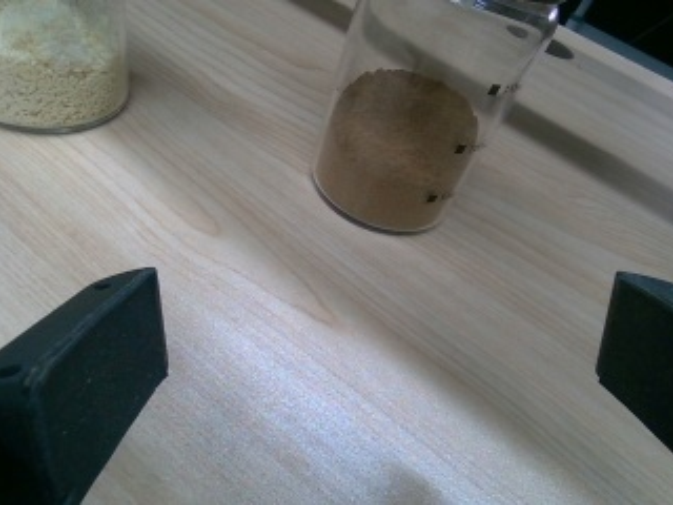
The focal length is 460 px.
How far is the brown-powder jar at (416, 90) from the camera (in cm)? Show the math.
Actual size ≈ 5.5 cm
Edge pixels: (343, 54), (495, 130)
Size in the image = √((495 - 343)² + (130 - 54)²) = 170 px
Depth = focal length × actual size / size in the image = 460 × 5.5 / 170 = 14.9 cm
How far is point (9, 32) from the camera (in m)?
0.134
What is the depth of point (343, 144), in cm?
15.8
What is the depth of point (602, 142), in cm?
28.6
